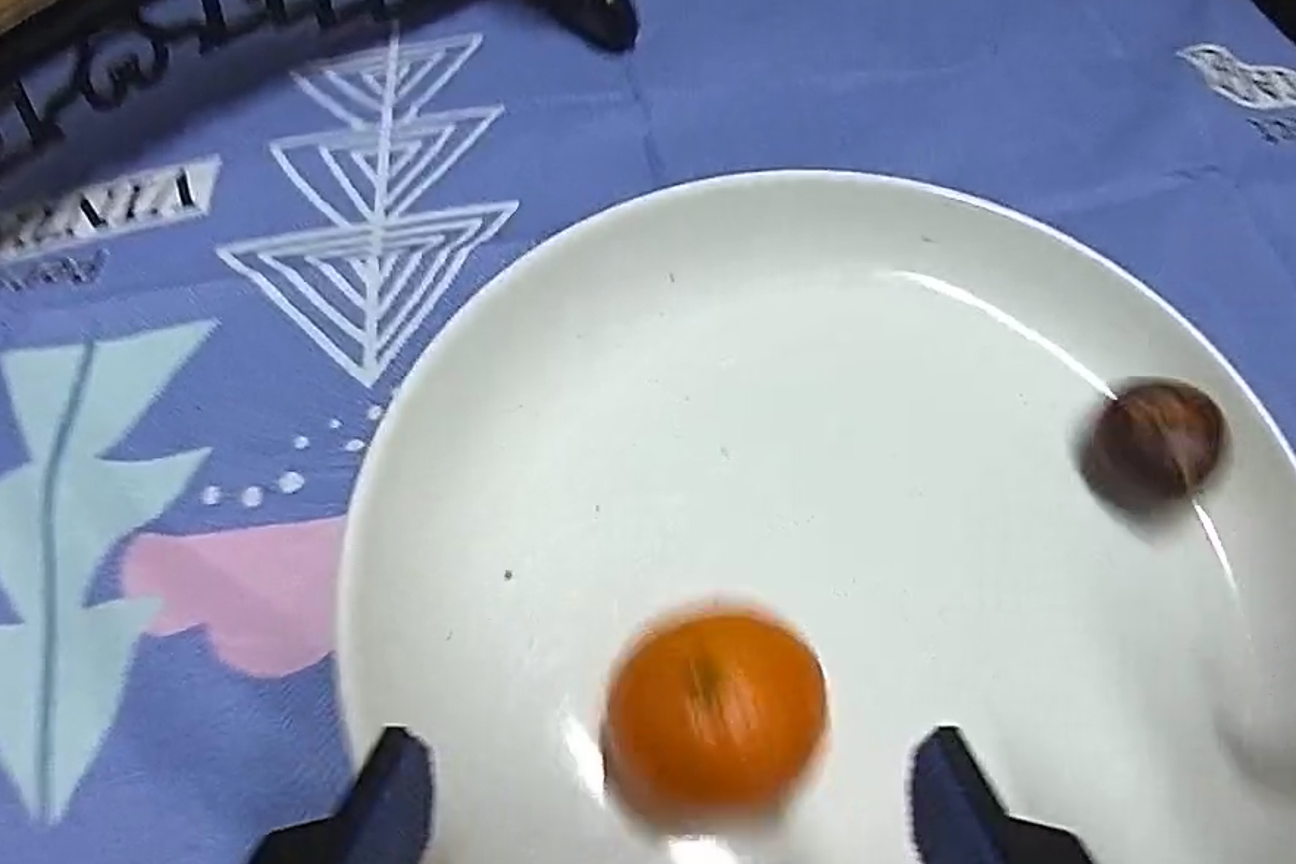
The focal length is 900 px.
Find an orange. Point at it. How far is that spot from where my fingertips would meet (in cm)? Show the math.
Where the fingertips would meet: pixel (666, 754), depth: about 13.1 cm
Orange: pixel (717, 704), depth: about 16.6 cm
Ahead = object depth - fingertip depth = 16.6 - 13.1 = 3.5 cm
Right of the fingertips: about 0.9 cm
Down from the fingertips: about 0.0 cm
Straight-line distance = sqrt(ahead^2 + right^2 + down^2) = sqrt(3.5^2 + 0.9^2 + 0.0^2) = 3.6 cm
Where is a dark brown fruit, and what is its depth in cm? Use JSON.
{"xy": [1158, 438], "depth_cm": 21.8}
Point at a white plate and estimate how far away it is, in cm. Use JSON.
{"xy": [814, 398], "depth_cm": 24.5}
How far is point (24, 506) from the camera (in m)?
0.227
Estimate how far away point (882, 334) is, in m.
0.256
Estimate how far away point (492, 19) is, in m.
0.358
